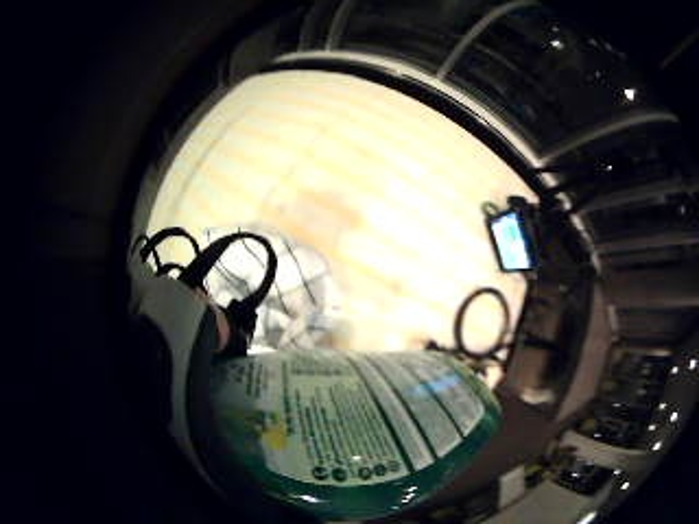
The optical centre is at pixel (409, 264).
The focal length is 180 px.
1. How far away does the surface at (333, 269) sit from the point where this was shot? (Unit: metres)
around 0.246m
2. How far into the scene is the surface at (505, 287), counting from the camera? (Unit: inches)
around 14.1in
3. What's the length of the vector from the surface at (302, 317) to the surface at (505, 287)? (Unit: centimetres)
around 39.0cm
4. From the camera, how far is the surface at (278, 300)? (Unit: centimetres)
around 20.1cm
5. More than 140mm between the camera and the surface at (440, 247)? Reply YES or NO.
YES
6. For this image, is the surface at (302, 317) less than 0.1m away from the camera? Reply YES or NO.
NO
